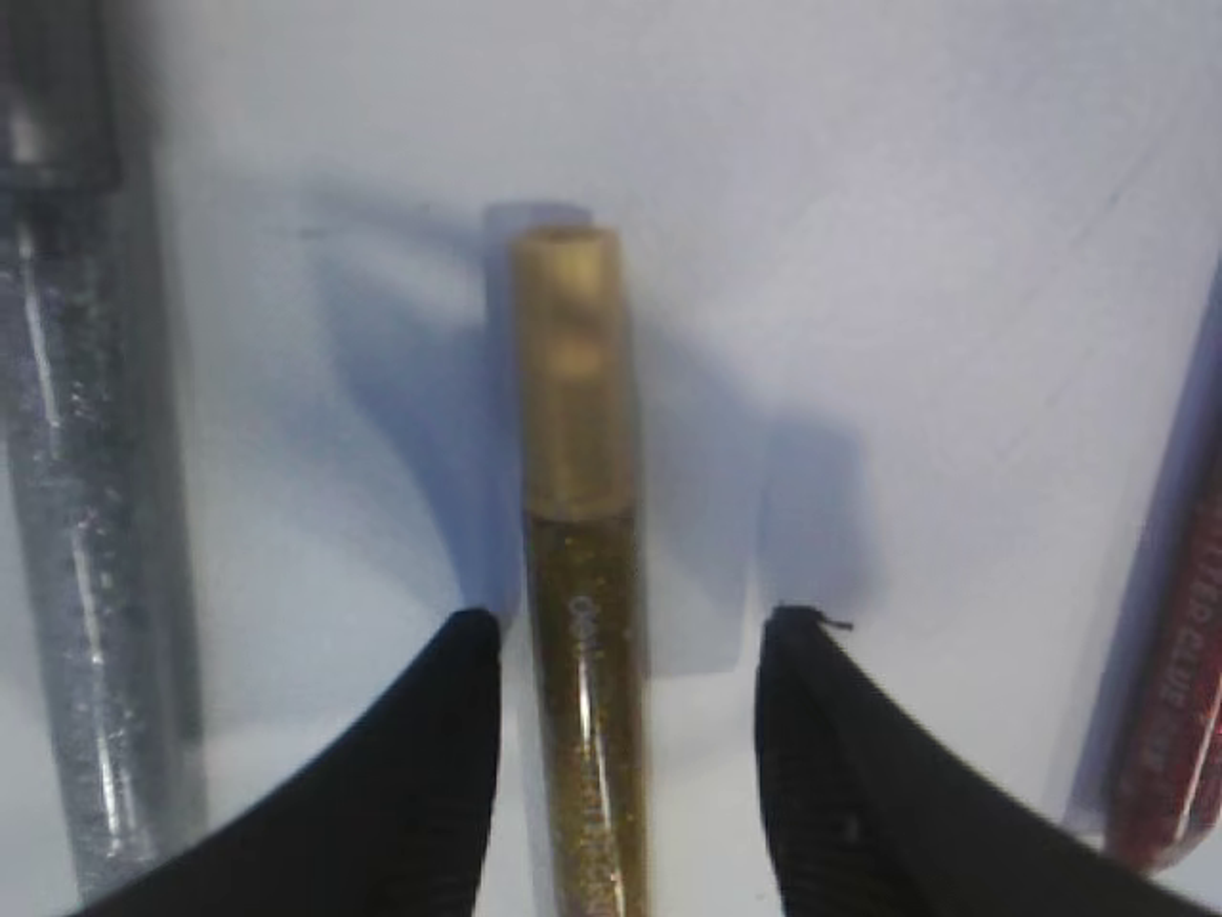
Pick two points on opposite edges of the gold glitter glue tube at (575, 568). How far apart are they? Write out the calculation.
True size ≈ 1.4 cm
Endpoints: (525, 571), (642, 565)
Apparent size = √((642 − 525)² + (571 − 565)²) = 117 px
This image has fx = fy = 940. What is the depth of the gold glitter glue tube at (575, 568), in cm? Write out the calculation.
Distance = focal length × true size ÷ apparent size = 940 × 1.4 ÷ 117 = 11.2 cm
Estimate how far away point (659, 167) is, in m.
0.106
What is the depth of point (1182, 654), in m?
0.134
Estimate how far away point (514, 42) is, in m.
0.099
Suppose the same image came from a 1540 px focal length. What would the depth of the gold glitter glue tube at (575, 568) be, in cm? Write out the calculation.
Distance = focal length × true size ÷ apparent size = 1540 × 1.4 ÷ 117 = 18.4 cm
